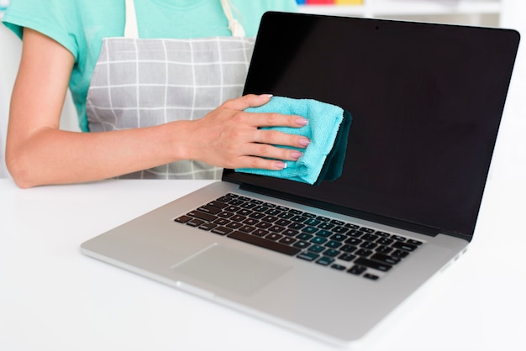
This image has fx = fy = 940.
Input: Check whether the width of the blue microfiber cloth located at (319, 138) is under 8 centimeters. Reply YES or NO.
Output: NO
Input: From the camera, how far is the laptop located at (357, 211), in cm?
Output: about 111.7 centimeters
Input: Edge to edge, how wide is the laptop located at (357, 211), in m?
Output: about 0.316 meters
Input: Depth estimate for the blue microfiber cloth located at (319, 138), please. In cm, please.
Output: about 110.3 centimeters
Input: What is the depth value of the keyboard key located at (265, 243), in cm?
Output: about 105.2 centimeters
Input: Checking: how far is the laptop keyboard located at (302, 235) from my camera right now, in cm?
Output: about 106.5 centimeters
